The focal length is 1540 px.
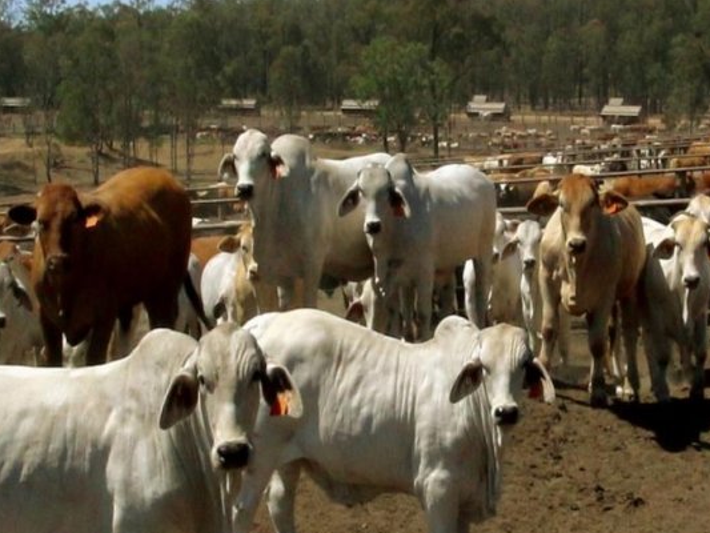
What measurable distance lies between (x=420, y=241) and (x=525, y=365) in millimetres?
5169

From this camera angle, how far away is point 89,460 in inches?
259

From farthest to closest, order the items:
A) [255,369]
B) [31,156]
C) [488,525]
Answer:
[31,156], [488,525], [255,369]

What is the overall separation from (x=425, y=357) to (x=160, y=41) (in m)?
65.0

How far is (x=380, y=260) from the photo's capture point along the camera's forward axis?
43.8 ft

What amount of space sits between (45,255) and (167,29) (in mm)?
68929

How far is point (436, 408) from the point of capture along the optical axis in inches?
340

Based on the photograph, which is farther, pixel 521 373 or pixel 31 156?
pixel 31 156

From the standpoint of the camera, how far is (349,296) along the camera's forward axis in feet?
61.2

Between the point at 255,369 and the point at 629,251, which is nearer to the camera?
the point at 255,369

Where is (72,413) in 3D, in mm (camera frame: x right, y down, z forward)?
(-1232, 642, 6676)

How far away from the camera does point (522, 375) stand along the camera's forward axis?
27.7 ft

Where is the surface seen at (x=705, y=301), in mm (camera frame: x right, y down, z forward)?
(3107, 315, 13834)

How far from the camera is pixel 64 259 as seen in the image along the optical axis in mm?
11434

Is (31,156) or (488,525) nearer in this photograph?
(488,525)

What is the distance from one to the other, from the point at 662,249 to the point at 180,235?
4.21 metres

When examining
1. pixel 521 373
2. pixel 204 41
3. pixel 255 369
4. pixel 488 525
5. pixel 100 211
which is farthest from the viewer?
pixel 204 41

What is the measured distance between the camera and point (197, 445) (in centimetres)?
664

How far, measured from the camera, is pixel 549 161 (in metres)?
36.0

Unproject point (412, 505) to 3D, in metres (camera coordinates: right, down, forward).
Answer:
(0.39, 1.62, 10.42)

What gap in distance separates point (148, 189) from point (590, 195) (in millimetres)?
3697

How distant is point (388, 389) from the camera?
344 inches

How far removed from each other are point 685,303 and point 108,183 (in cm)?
515
